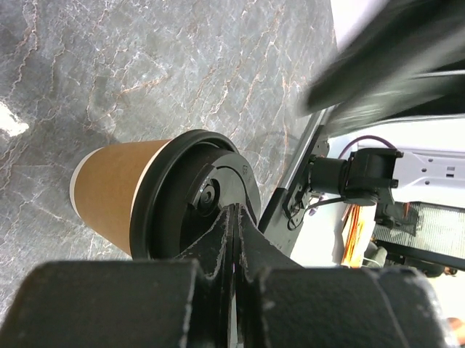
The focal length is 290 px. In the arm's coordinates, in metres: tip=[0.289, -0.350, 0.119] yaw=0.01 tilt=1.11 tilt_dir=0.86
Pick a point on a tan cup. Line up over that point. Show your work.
Tan cup: pixel (107, 177)
Spot straight below the gripper: (117, 187)
Gap right in the image ≈ -0.038 m
Gap up in the image ≈ 0.016 m
Image right, in the arm's axes = (cos(yaw), sin(yaw)) = (cos(0.01), sin(0.01)) = (1.000, 0.010)
Image up, in the arm's axes = (-sin(yaw), cos(yaw)) = (-0.010, 1.000)
Move = gap right · image right + gap up · image up = -0.038 · (1.000, 0.010) + 0.016 · (-0.010, 1.000) = (-0.038, 0.016) m
Target = tip + move = (0.289, -0.350) + (-0.038, 0.016) = (0.251, -0.334) m
Distance to move = √((-0.038)² + 0.016²) = 0.041 m
Already lined up (within 0.02 m)? 0.041 ≥ 0.02, so no
